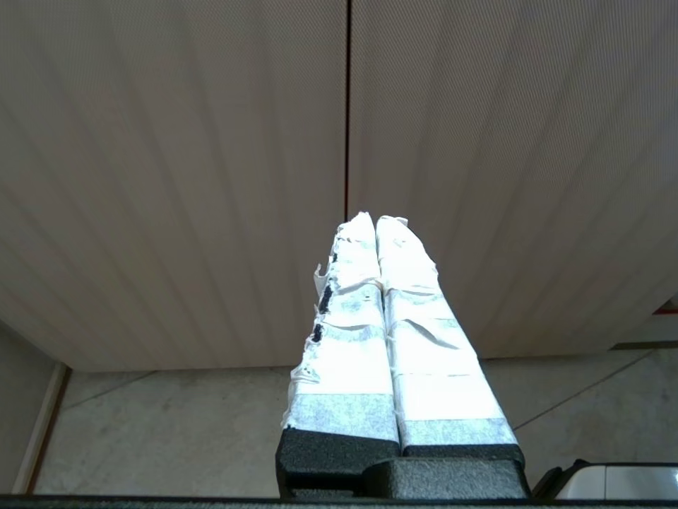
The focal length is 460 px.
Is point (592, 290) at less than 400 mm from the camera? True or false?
false
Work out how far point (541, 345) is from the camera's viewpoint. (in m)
Point (541, 345) has a depth from the camera of 0.697 m.
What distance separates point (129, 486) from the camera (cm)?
The distance from the camera to point (129, 486) is 66.5 cm.
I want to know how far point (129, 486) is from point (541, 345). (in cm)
Point (129, 486) and point (541, 345) are 65.0 cm apart.
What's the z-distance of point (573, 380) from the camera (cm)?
In this image, the depth of point (573, 380) is roughly 75.6 cm.
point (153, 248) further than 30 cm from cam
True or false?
true
